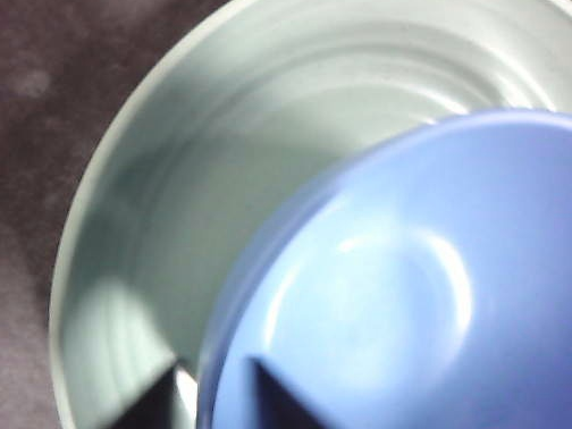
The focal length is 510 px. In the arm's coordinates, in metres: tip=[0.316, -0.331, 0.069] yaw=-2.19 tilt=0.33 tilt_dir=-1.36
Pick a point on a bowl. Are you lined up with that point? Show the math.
Bowl: pixel (413, 316)
Where the gripper would land: (194, 330)
Error right in the picture ≈ 0.075 m
Error up in the picture ≈ 0.000 m
Picture right, in the arm's axes = (cos(yaw), sin(yaw)) = (cos(-2.19), sin(-2.19)) = (-0.580, -0.814)
Picture up, in the arm's axes = (-sin(yaw), cos(yaw)) = (0.814, -0.580)
Move = error right × picture right + error up × picture up = 0.075 × (-0.580, -0.814) + 0.000 × (0.814, -0.580) = (-0.043, -0.061) m
New position = tip + move = (0.316, -0.331) + (-0.043, -0.061) = (0.273, -0.392) m
Length of the move = √((-0.043)² + (-0.061)²) = 0.075 m
Lined up (within 0.02 m)? 0.075 ≥ 0.02, so no
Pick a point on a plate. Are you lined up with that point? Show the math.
Plate: pixel (185, 201)
Where the gripper would land: (194, 330)
Error right in the picture ≈ -0.003 m
Error up in the picture ≈ 0.040 m
Picture right, in the arm's axes = (cos(yaw), sin(yaw)) = (cos(-2.19), sin(-2.19)) = (-0.580, -0.814)
Picture up, in the arm's axes = (-sin(yaw), cos(yaw)) = (0.814, -0.580)
Move = error right × picture right + error up × picture up = -0.003 × (-0.580, -0.814) + 0.040 × (0.814, -0.580) = (0.034, -0.021) m
New position = tip + move = (0.316, -0.331) + (0.034, -0.021) = (0.350, -0.352) m
Length of the move = √(0.034² + (-0.021)²) = 0.040 m
Lined up (within 0.02 m)? 0.040 ≥ 0.02, so no
